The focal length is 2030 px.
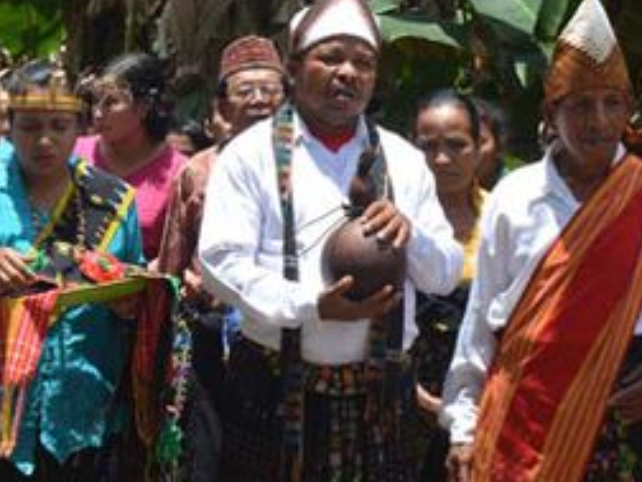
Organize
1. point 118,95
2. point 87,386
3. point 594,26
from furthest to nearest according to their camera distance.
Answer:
point 118,95, point 87,386, point 594,26

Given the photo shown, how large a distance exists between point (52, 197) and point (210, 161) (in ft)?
2.42

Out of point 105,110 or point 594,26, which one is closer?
point 594,26

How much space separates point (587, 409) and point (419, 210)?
0.84m

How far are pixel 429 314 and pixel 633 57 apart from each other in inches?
132

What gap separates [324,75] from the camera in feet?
18.5

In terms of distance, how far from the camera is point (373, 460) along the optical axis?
222 inches

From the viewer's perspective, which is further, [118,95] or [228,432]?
[118,95]

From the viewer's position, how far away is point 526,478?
17.1ft

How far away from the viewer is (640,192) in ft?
17.4

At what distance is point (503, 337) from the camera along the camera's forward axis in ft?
17.7

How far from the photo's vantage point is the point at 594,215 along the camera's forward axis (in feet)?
17.3

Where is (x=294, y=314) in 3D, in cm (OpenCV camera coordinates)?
(-7, 20, 538)

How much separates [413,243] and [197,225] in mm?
1390

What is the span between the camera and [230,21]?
31.6 feet

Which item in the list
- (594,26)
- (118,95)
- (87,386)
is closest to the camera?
(594,26)

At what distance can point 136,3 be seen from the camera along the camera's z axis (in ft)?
31.1

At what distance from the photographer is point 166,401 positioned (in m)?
6.59

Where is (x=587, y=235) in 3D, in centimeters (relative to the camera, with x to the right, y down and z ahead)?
(67, -1, 525)

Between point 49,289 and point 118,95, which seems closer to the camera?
point 49,289

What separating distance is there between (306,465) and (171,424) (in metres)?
2.15

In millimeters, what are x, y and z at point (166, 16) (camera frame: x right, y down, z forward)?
(-694, -1011, 9158)

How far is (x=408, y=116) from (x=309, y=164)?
12.9 ft
